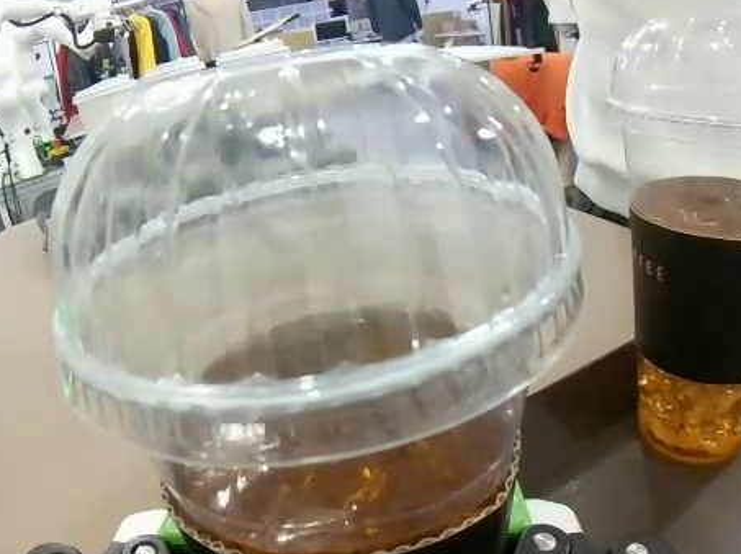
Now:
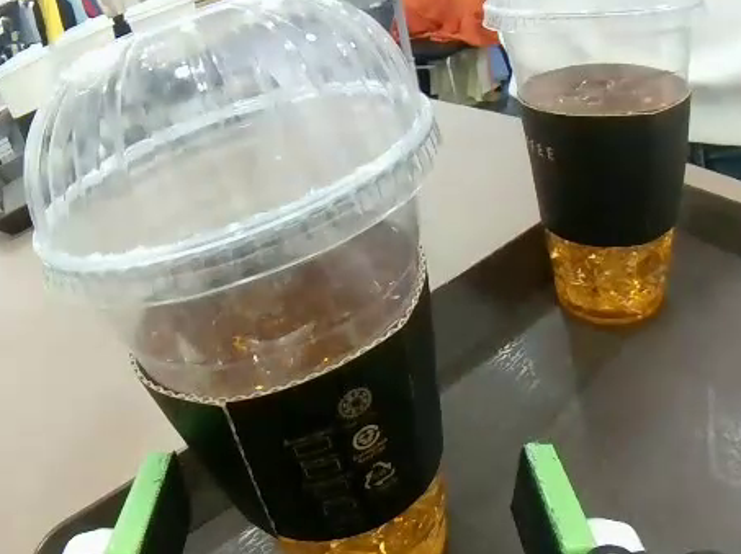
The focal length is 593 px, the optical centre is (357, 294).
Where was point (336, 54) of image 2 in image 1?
[471, 136]
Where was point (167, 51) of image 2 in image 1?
[257, 100]
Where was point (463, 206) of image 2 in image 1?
hidden
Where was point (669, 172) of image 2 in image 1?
out of view
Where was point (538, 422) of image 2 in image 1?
out of view
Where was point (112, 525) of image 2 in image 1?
out of view
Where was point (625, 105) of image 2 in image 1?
out of view
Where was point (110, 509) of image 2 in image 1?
out of view
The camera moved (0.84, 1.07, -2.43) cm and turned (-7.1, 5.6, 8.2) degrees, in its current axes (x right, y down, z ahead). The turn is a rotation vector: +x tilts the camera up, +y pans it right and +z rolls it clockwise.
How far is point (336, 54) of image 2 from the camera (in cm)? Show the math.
In image 1: (471, 136)
Lens distortion: too large to triangulate
Estimated depth ≈ 9.4 cm
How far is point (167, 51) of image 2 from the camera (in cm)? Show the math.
In image 1: (257, 100)
Lens distortion: too large to triangulate
Estimated depth ≈ 8.8 cm
